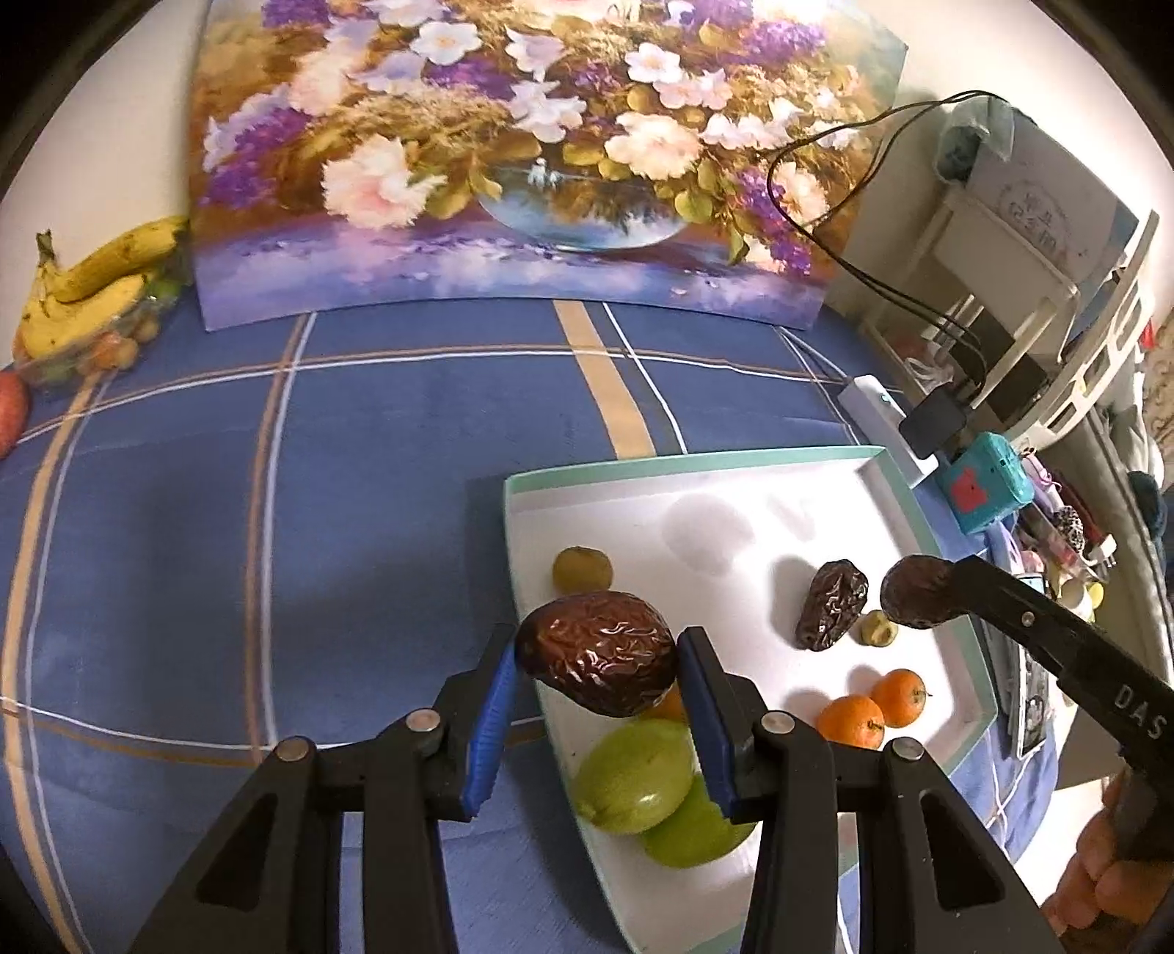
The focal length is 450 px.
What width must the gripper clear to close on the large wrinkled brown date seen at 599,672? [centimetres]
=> Around 4.0 centimetres
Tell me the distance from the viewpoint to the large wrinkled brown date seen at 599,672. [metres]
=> Around 0.101 metres
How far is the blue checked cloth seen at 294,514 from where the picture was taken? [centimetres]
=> Around 19.0 centimetres
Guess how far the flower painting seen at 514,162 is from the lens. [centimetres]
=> Around 24.0 centimetres
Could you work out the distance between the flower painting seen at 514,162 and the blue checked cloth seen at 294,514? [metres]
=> Around 0.269 metres
